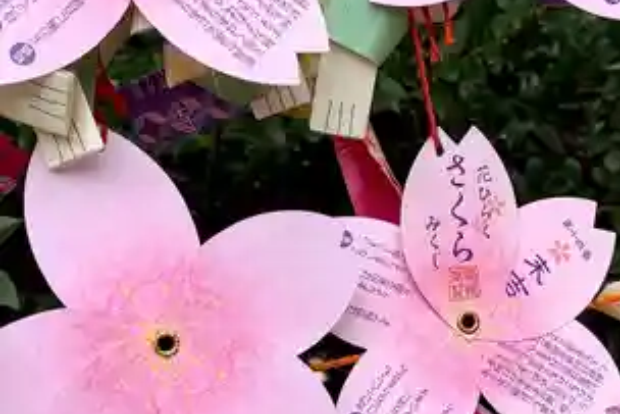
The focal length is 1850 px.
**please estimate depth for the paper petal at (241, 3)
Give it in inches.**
approximately 21.8 in

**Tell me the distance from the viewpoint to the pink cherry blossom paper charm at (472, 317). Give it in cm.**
approximately 59.7 cm

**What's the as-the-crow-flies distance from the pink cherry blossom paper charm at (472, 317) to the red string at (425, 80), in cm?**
approximately 7.8 cm

